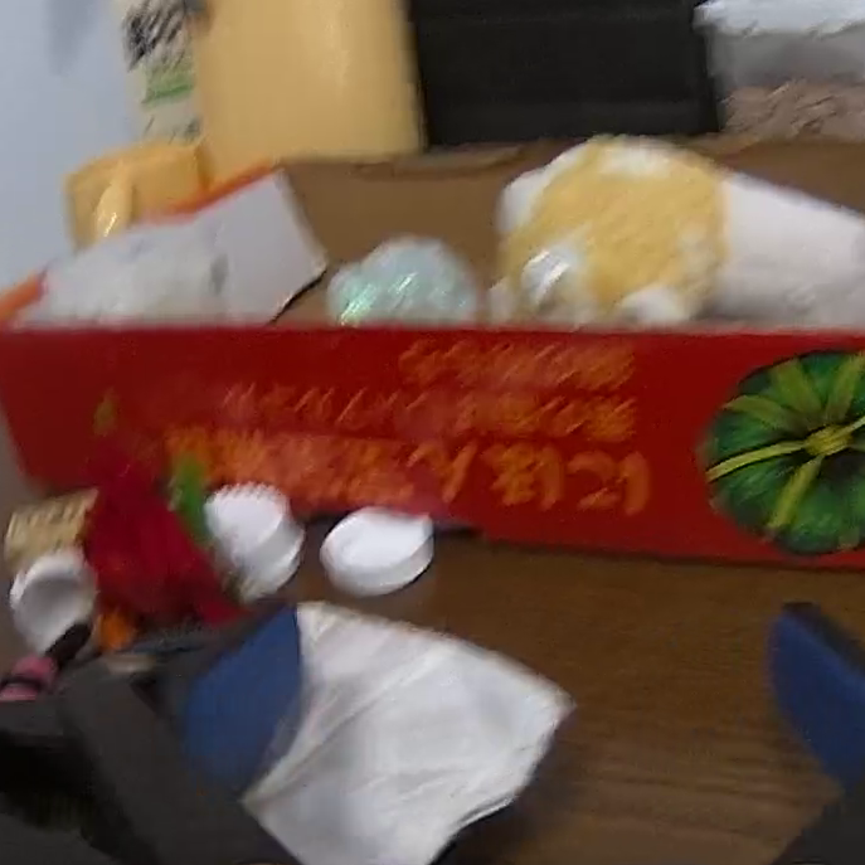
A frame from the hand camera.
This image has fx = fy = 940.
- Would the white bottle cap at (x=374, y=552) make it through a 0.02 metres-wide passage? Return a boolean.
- False
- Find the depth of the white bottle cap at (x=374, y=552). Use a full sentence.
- The range from the camera to the white bottle cap at (x=374, y=552) is 0.260 metres.
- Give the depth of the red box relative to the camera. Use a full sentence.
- Looking through the camera, the red box is about 0.232 metres away.
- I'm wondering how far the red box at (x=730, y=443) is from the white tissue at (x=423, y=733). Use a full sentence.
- A straight line from the white tissue at (x=423, y=733) to the red box at (x=730, y=443) would be 0.112 metres long.
